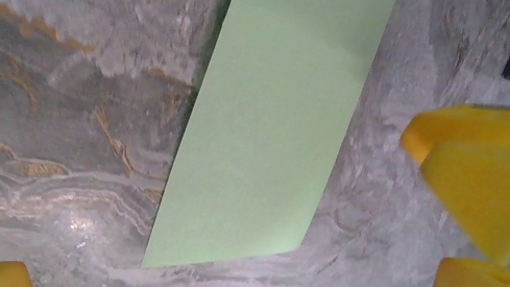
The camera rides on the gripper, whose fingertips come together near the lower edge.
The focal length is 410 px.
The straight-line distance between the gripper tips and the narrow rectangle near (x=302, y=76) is 103 mm.
